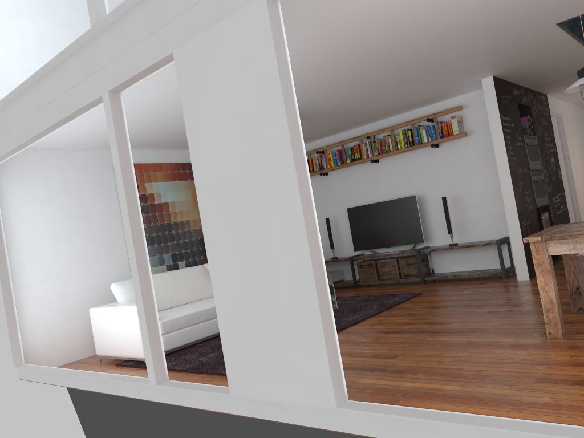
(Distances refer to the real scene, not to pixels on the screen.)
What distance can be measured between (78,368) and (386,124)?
5346 mm

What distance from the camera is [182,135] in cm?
648

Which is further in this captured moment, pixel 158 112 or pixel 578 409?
pixel 158 112

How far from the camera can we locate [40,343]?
561 cm

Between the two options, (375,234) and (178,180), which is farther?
(375,234)

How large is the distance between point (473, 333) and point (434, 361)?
0.74 meters

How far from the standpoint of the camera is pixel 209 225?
2.99m

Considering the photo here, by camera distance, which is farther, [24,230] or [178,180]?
[178,180]

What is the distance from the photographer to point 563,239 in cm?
350

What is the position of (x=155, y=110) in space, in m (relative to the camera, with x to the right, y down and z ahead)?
(-1.39, -1.10, 5.14)

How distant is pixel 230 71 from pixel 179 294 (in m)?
3.81

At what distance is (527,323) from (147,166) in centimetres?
509

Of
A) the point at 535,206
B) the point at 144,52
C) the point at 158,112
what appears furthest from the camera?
the point at 535,206

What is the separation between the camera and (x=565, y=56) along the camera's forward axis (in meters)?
5.81

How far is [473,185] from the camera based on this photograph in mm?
6957

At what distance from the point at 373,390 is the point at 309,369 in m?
0.76

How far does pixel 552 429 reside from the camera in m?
1.90

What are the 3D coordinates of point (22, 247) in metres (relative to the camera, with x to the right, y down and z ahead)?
(-2.99, 0.32, 5.62)

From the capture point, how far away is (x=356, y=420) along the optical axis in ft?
8.35

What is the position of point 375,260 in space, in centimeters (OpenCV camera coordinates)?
(128, 64, 774)

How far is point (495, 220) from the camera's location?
268 inches

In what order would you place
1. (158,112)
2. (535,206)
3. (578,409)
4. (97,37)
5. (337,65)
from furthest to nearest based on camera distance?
(535,206), (158,112), (337,65), (97,37), (578,409)

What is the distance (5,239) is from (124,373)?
2089 mm
